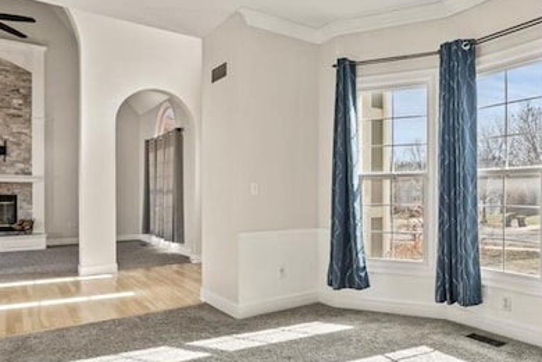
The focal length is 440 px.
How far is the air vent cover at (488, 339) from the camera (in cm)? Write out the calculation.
Edges: (467, 334), (504, 345)
True size ≈ 29.2 cm
Apparent size = √((504 − 467)² + (345 − 334)²) = 39 px
Depth = focal length × true size / apparent size = 440 × 29.2 / 39 = 329.4 cm
